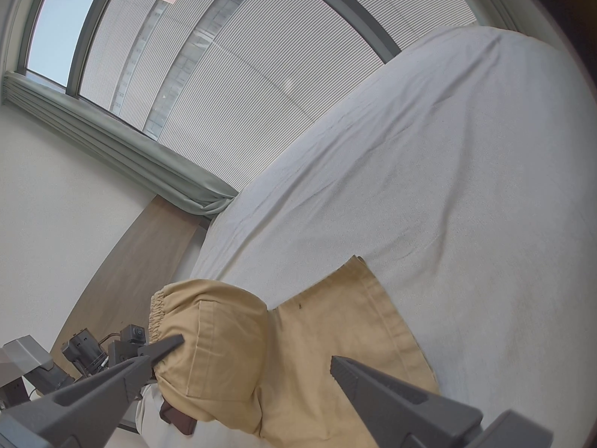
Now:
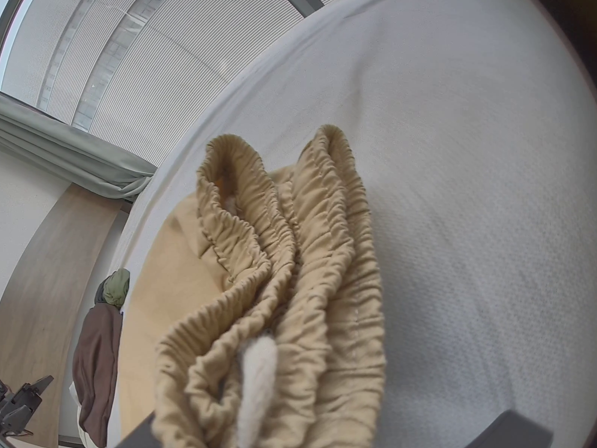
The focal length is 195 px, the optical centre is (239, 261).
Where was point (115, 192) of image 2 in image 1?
[197, 209]
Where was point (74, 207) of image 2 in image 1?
[158, 218]
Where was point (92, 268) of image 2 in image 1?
[172, 275]
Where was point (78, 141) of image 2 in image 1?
[167, 159]
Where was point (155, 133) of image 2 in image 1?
[238, 160]
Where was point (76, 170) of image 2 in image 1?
[163, 185]
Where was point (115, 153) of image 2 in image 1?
[201, 174]
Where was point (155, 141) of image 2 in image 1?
[238, 167]
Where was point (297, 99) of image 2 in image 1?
[403, 209]
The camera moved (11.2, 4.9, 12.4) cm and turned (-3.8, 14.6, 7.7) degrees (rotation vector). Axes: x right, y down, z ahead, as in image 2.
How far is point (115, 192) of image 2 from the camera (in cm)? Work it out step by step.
Same point in image 1: (197, 209)
Lens distortion: too large to triangulate
Estimated depth ≈ 108.7 cm
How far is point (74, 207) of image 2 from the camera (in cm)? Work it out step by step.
Same point in image 1: (158, 218)
Lens distortion: too large to triangulate
Estimated depth ≈ 94.6 cm
